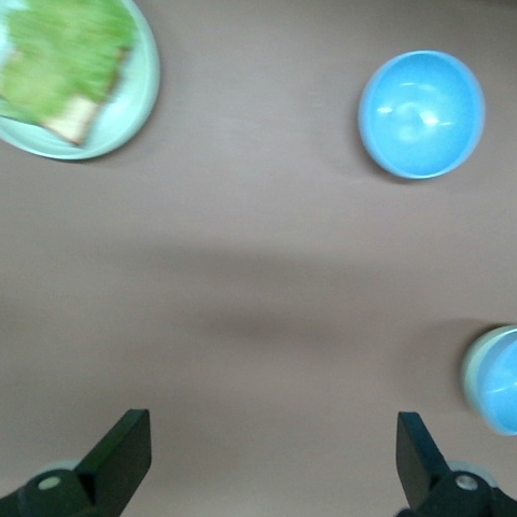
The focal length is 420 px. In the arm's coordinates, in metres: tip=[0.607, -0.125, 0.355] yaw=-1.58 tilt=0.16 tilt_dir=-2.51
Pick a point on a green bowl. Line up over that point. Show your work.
Green bowl: pixel (471, 372)
Spot straight below the gripper: (265, 252)
Offset right in the image ≈ 0.254 m
Offset up in the image ≈ -0.158 m
Image right, in the arm's axes = (cos(yaw), sin(yaw)) = (cos(-1.58), sin(-1.58)) = (-0.009, -1.000)
Image up, in the arm's axes = (-sin(yaw), cos(yaw)) = (1.000, -0.009)
Move = offset right * image right + offset up * image up = 0.254 * (-0.009, -1.000) + (-0.158) * (1.000, -0.009) = (-0.160, -0.253) m
Goal = tip + move = (0.607, -0.125) + (-0.160, -0.253) = (0.447, -0.378) m
Length of the move = sqrt((-0.160)^2 + (-0.253)^2) = 0.299 m
Lined up to begin with (within 0.02 m)? 0.299 >= 0.02, so no
